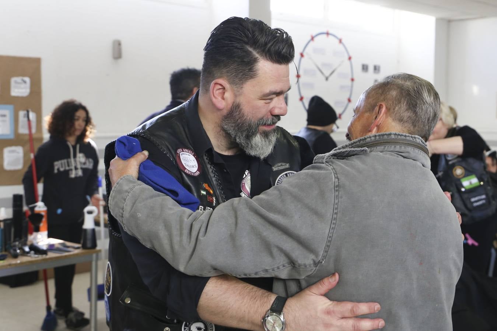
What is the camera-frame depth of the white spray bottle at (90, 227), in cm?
333.4
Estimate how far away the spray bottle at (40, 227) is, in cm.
337.7
